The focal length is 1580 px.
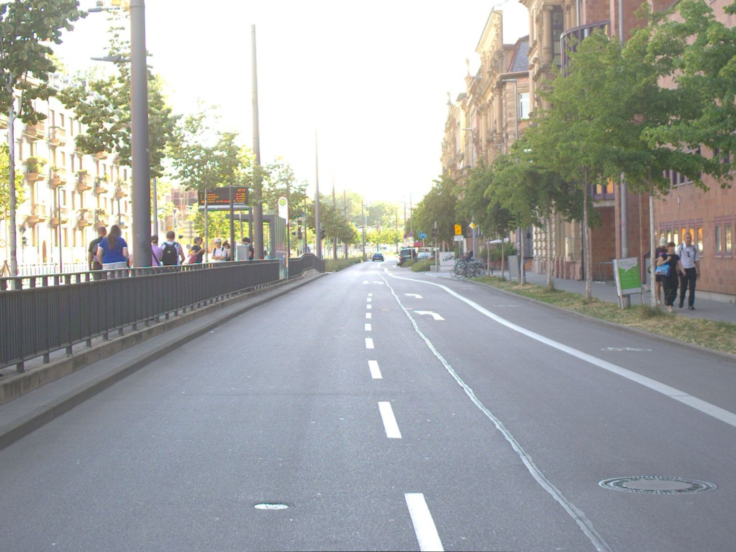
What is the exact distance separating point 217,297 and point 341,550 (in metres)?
27.0

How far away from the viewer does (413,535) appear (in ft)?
28.5

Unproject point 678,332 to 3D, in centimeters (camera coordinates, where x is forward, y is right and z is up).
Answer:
(2843, 561, -102)

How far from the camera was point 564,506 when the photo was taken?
9.84 m

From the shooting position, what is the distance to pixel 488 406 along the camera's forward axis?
51.6 ft

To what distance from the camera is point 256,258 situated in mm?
48634

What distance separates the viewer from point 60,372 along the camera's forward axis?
16.5m

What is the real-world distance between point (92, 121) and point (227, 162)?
40.6 feet

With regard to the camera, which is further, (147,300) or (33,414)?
(147,300)

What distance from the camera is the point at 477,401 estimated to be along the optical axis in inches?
641

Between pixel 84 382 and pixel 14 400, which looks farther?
pixel 84 382

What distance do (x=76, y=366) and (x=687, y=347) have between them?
11.9 m

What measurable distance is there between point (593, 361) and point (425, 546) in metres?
14.1

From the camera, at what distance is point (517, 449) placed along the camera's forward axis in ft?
41.0

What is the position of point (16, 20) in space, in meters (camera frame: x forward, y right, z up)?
(19.41, -4.33, 3.12)

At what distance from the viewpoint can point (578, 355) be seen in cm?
2344

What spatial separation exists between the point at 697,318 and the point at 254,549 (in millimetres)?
24751

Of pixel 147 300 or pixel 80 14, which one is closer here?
pixel 80 14

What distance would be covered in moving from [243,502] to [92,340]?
9945 mm

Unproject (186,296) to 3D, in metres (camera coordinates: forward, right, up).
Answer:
(29.32, -3.38, -0.39)

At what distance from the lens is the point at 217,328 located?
29.2 m

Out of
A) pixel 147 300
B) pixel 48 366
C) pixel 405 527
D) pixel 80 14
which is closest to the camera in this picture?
pixel 405 527

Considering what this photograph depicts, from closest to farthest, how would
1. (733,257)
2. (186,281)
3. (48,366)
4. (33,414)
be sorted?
(33,414) < (48,366) < (186,281) < (733,257)
